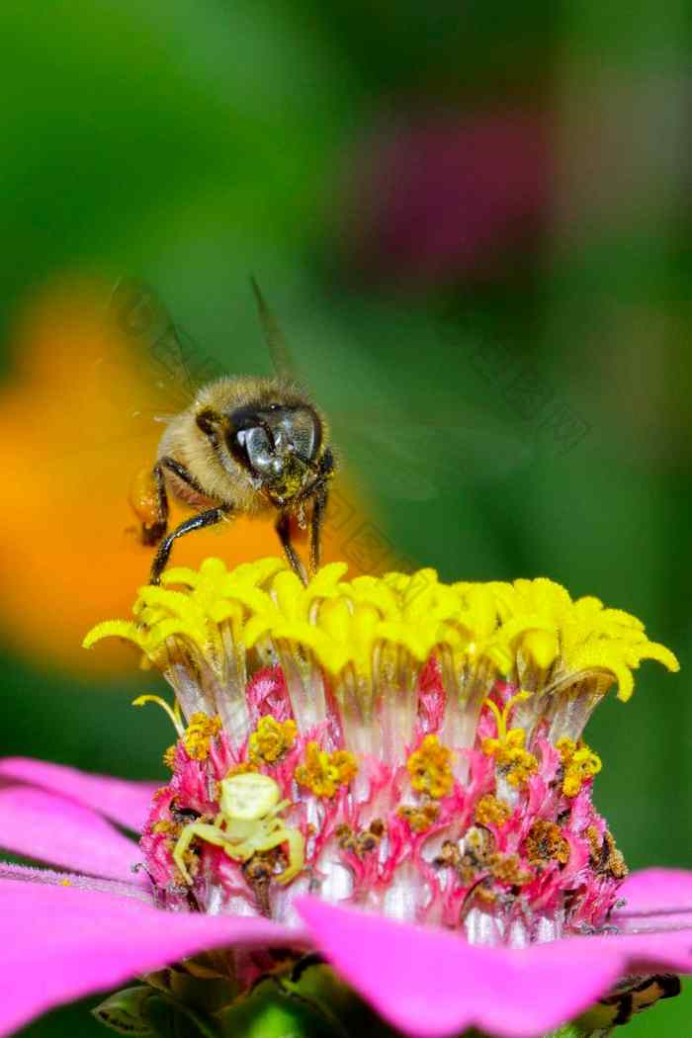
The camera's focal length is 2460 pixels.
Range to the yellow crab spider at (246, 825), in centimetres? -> The camera is 8.8 cm from the yellow crab spider at (246, 825).
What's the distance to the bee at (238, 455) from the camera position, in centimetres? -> Its depth is about 10.3 cm.
